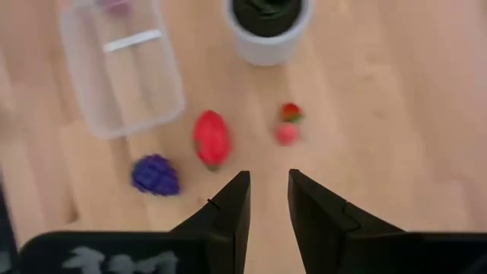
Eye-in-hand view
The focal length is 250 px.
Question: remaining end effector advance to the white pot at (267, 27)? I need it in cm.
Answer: 19.2 cm

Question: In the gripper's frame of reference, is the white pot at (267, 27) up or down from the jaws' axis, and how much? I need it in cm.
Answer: 7.4 cm up

